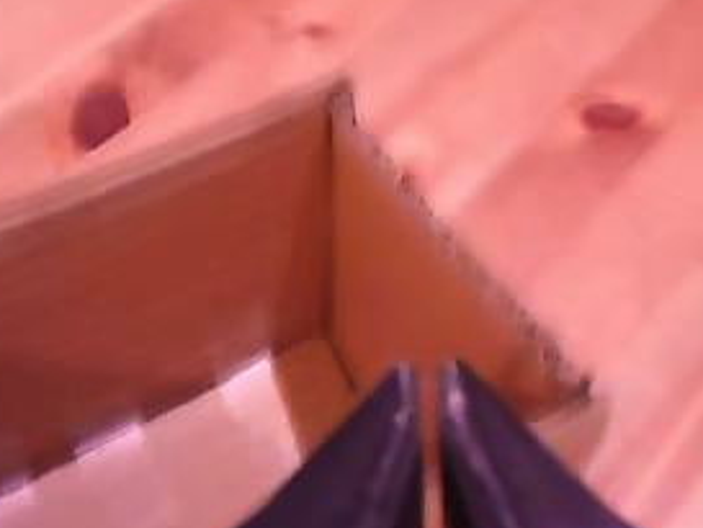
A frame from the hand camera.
Is it the surface at x=542, y=264 or the surface at x=1, y=503 that's farther from the camera?
A: the surface at x=542, y=264
B: the surface at x=1, y=503
A
depth from camera for the surface at x=472, y=423
A: 11.5 cm
B: 5.7 cm
A
Kindly provide the distance between the surface at x=542, y=264 and the surface at x=472, y=423.
A: 16.8 cm
B: 36.6 cm
B
What distance separates the surface at x=346, y=212 from the camera?
A: 10.2 cm
B: 31.7 cm
C: 21.7 cm
D: 14.9 cm
B
Please report the distance between the lens and the surface at x=220, y=261.
A: 64.4 cm
B: 32.0 cm
B
